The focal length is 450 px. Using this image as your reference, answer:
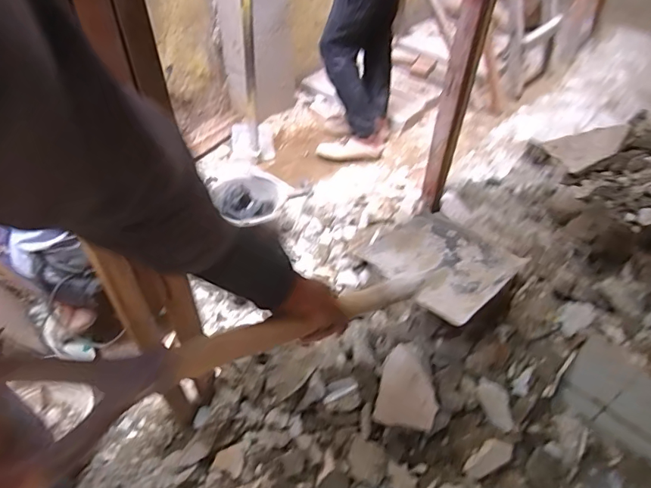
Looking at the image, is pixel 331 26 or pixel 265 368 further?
pixel 331 26

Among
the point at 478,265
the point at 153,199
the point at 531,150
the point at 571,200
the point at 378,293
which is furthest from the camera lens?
the point at 531,150

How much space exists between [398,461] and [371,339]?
0.263 metres

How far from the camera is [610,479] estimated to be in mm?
998

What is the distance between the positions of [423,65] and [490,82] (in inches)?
13.01

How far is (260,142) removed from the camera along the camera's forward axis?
1.801m

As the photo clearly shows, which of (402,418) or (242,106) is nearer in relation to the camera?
(402,418)

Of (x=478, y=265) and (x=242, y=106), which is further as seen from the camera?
(x=242, y=106)

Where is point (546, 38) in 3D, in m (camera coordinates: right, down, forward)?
(1.066, -0.992, 2.199)

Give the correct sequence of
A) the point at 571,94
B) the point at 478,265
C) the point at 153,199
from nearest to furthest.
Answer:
the point at 153,199 → the point at 478,265 → the point at 571,94

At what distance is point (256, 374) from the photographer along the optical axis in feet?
3.452

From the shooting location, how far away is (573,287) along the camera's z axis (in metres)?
1.002

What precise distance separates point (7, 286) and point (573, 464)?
4.726ft

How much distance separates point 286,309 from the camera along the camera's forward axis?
0.537m

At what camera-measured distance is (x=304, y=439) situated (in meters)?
1.015

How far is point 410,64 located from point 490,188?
944 millimetres

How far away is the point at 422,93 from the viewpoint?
6.816 feet

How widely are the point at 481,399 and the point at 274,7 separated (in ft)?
4.996

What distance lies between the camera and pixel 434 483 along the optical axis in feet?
2.816

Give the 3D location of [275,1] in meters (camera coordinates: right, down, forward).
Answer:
(-0.188, -0.915, 1.698)

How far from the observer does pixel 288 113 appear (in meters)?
1.953

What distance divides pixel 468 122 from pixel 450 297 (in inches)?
53.96

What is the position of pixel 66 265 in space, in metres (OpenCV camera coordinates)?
(-0.533, 0.044, 0.925)
